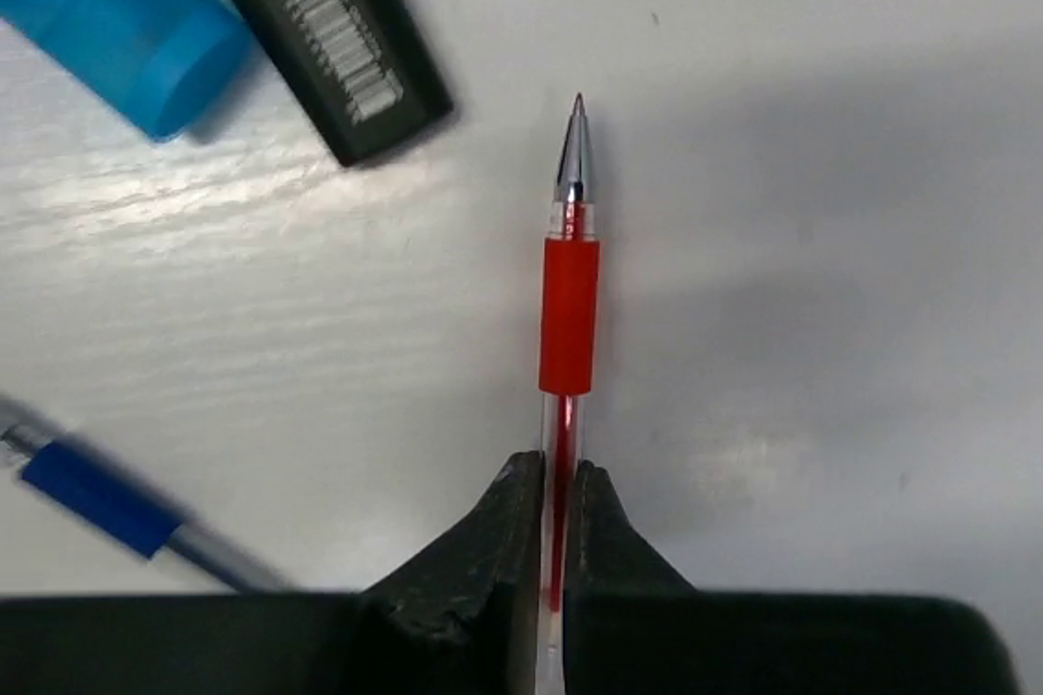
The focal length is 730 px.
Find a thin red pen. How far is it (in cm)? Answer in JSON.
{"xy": [571, 249], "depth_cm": 12.9}
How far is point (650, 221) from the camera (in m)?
0.146
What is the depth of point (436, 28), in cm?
13.3
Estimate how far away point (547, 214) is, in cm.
14.4
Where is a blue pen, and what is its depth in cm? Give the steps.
Location: (63, 469)
Edges: (116, 539), (147, 491)
Apparent span = sqrt((147 - 116)^2 + (539 - 491)^2) = 57 px
Real span ≈ 1.1 cm
Distance = focal length * real span / apparent span = 730 * 1.1 / 57 = 14.1 cm
